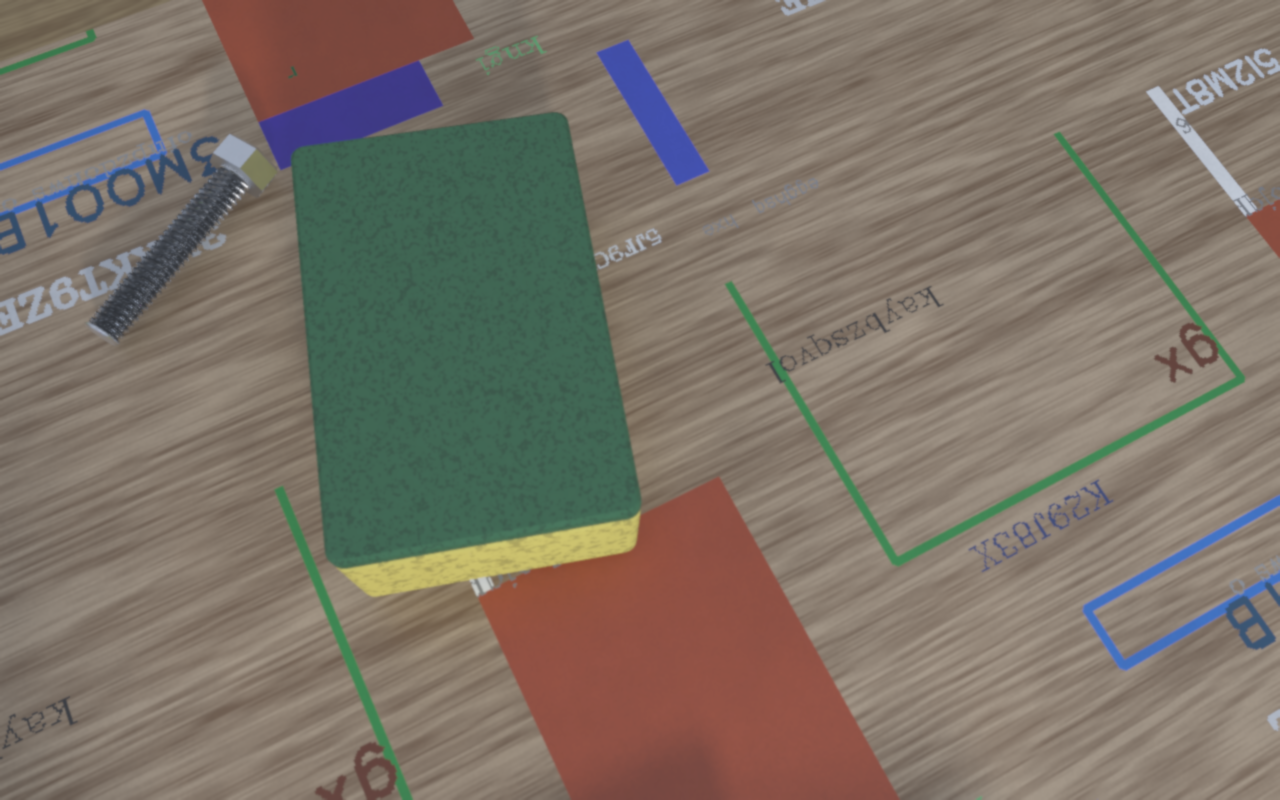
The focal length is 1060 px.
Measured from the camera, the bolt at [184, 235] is 28.3cm away.
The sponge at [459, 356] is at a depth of 24.2cm.
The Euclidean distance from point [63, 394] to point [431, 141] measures 11.9cm.
